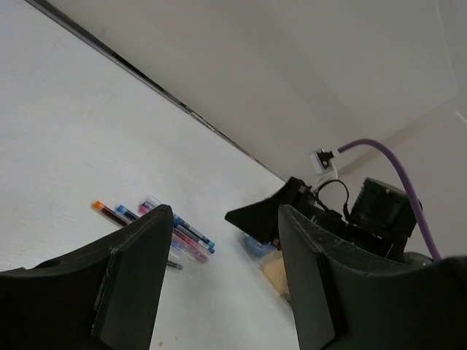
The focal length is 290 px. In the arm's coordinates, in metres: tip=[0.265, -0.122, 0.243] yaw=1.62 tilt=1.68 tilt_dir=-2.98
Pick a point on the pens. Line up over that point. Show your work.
Pens: at (186, 238)
Going straight down, the gripper lands at: (44, 332)
Offset right in the image ≈ 0.136 m
Offset up in the image ≈ 0.175 m
Image right, in the arm's axes = (cos(yaw), sin(yaw)) = (cos(1.62), sin(1.62)) = (-0.049, 0.999)
Image up, in the arm's axes = (-sin(yaw), cos(yaw)) = (-0.999, -0.049)
Move = offset right × image right + offset up × image up = 0.136 × (-0.049, 0.999) + 0.175 × (-0.999, -0.049) = (-0.181, 0.127) m
Goal = tip + move = (0.265, -0.122) + (-0.181, 0.127) = (0.084, 0.005) m
Distance to move = √((-0.181)² + 0.127²) = 0.221 m
Already lined up (within 0.02 m)? 0.221 ≥ 0.02, so no
